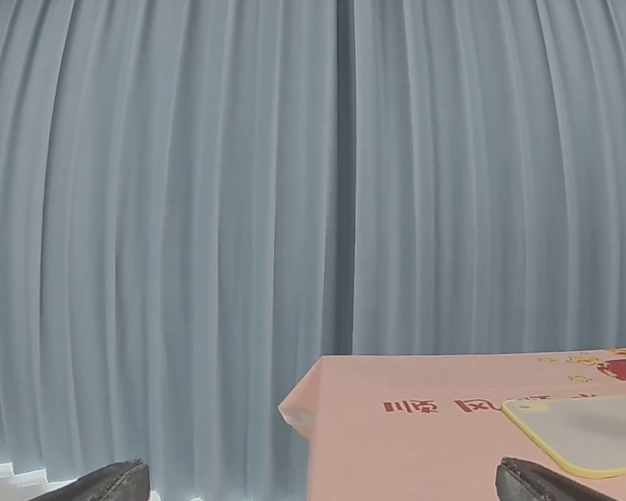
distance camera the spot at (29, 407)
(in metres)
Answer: 1.25m
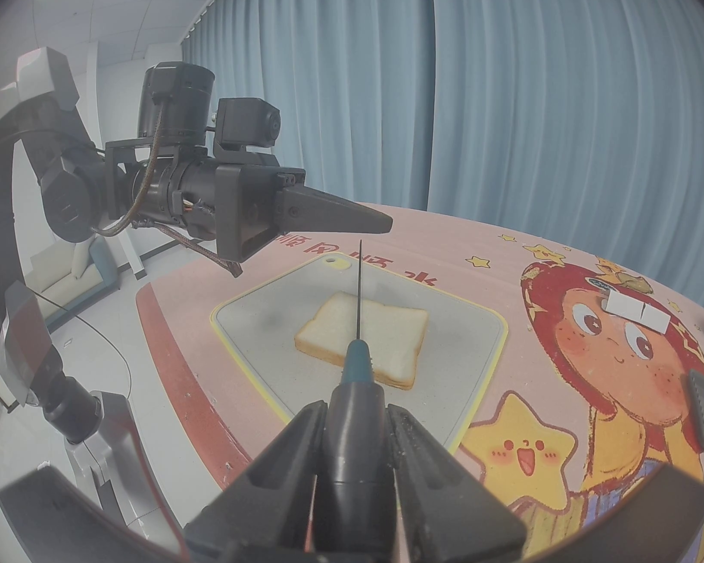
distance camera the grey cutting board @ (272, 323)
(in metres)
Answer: 0.21m
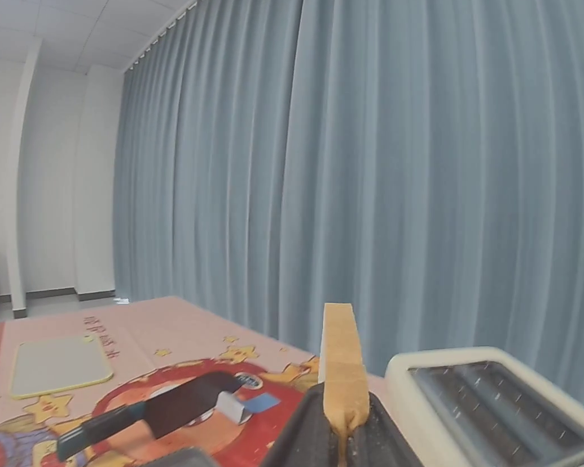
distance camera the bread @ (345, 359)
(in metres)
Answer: 0.09m
